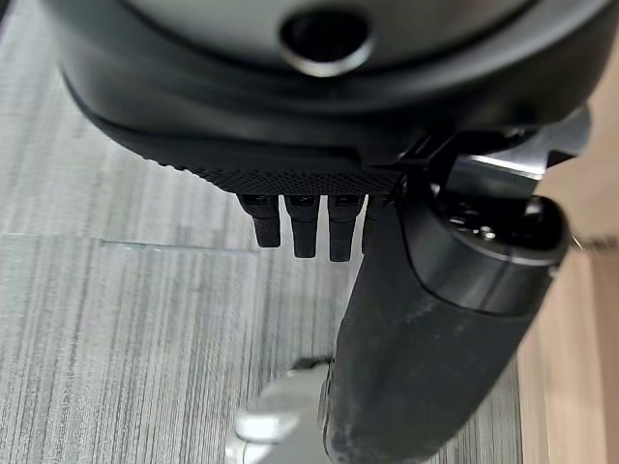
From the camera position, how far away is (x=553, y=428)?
47.1 cm

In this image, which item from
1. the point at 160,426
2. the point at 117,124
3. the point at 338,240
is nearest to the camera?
the point at 117,124

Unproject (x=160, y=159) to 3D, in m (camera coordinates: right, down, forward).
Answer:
(-0.037, -0.019, 0.067)

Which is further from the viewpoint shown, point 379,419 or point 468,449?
point 468,449

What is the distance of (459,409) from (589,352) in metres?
0.621

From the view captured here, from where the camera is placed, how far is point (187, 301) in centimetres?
53.3

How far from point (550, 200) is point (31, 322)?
72.1 centimetres

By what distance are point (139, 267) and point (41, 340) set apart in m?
0.196

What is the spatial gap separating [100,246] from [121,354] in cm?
19.9

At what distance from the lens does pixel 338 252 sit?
182 millimetres

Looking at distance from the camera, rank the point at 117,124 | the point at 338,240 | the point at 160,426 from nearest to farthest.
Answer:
the point at 117,124
the point at 338,240
the point at 160,426

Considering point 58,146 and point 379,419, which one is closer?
point 379,419

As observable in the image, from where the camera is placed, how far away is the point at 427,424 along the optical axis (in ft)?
0.226

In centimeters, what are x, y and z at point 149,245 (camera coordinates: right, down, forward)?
(-32.3, 0.4, 54.7)

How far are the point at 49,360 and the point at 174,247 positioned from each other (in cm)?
27.1

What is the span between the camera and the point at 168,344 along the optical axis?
516mm

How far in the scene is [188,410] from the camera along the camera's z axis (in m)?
0.497

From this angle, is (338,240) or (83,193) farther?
(83,193)

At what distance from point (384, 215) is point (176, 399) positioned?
1.885ft

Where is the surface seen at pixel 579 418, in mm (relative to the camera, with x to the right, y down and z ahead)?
(420, 287, 474)

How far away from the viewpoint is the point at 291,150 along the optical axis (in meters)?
0.060

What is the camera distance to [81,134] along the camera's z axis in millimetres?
578

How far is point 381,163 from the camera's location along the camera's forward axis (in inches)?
2.47
